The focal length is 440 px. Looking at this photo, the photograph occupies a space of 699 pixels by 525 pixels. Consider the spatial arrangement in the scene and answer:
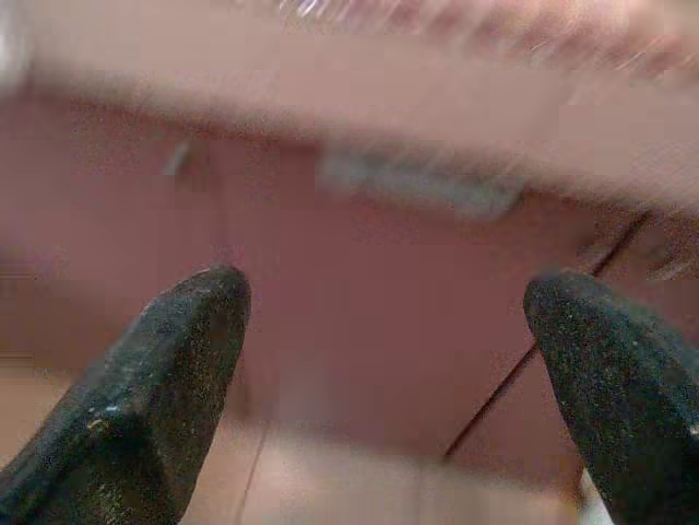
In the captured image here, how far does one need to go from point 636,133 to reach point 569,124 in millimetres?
32

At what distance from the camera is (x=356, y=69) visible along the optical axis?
215 mm

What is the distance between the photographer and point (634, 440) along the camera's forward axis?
6.6 centimetres

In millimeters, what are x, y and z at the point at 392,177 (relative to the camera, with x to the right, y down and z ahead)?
(34, -61, 321)

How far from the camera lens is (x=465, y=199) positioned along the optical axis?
0.324m

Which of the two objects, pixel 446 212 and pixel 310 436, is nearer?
pixel 446 212

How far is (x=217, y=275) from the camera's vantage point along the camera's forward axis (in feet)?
0.302

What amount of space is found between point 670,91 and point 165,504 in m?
0.243

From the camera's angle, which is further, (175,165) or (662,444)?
(175,165)

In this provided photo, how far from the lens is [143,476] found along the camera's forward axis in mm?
60

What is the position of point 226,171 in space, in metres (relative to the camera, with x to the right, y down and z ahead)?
(-0.098, -0.073, 0.359)

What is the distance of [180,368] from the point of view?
6.6cm

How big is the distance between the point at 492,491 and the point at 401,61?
2.803 ft

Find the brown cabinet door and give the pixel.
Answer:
(360, 318)

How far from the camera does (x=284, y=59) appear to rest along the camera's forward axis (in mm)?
218

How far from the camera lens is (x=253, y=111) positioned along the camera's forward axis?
24.5 cm

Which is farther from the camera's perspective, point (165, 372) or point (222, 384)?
point (222, 384)
